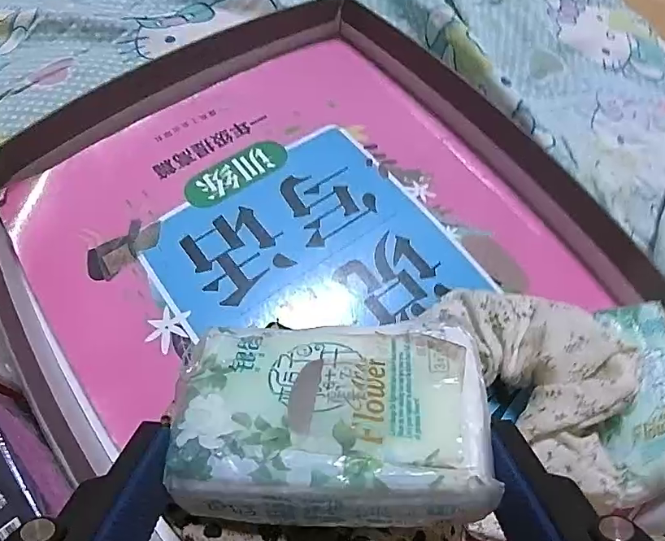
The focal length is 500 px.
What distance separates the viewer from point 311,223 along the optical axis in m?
0.21

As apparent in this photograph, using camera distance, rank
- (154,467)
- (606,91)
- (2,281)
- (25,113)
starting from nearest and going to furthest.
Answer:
1. (154,467)
2. (2,281)
3. (25,113)
4. (606,91)

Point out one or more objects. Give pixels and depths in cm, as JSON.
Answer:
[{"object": "pink book", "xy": [371, 99], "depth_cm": 24.8}, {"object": "green floral tissue pack", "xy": [331, 426], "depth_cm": 10.3}]

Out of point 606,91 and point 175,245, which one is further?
point 606,91

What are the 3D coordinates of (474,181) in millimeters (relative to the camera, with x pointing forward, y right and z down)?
(230, 68, -43)

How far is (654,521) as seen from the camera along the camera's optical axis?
15.4cm

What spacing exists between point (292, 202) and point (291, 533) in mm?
140

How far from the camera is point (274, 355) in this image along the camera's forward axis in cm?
11.9

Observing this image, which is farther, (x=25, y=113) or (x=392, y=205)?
(x=25, y=113)

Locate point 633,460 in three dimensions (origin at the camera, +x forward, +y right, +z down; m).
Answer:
(0.146, 0.109, 0.067)

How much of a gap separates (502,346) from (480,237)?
64mm

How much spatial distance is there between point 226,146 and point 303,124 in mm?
39

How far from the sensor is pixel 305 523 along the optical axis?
10.2 cm

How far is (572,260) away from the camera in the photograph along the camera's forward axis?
0.22 m

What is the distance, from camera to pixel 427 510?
0.09 metres

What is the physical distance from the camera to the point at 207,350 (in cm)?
12.6

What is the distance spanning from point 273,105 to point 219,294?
105mm

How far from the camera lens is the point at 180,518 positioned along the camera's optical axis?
0.11 m
